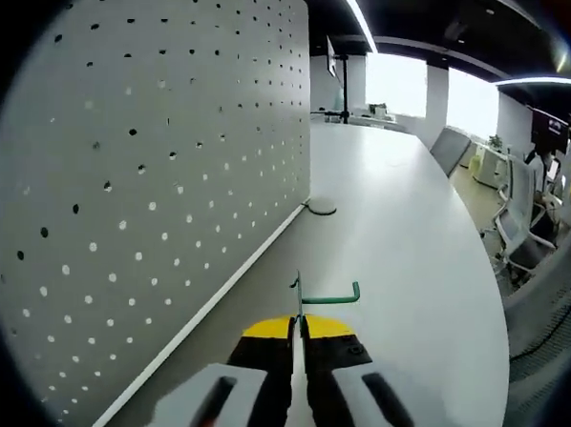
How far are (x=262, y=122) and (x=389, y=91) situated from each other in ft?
18.389

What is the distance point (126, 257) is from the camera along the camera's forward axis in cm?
10.1

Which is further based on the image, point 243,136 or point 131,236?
point 243,136

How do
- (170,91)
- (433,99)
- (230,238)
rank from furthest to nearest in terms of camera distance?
1. (433,99)
2. (230,238)
3. (170,91)

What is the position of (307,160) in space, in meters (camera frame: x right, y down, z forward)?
(0.037, -0.090, 0.334)

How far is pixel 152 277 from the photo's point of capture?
122 millimetres

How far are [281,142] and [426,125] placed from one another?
5.660 metres

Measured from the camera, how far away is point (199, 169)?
0.479 feet

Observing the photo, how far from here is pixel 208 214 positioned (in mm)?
167

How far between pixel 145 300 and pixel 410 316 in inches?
9.53

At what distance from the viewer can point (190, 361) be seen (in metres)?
0.132

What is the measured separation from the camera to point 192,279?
16.1 cm

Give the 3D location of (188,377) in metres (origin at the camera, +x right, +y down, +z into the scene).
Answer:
(-0.088, 0.142, 0.117)

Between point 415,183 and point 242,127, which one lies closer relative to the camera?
point 242,127

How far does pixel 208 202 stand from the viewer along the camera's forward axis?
0.164m

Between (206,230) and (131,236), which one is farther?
(206,230)

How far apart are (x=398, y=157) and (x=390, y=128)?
280.3 cm

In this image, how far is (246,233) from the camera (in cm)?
22.4

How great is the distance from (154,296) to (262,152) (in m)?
0.177

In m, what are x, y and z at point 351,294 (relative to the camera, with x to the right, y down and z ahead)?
(0.070, 0.087, 0.195)

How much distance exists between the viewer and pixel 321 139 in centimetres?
93.4

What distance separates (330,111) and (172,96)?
77.15 inches

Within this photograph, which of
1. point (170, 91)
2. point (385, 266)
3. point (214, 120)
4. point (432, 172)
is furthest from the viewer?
point (432, 172)
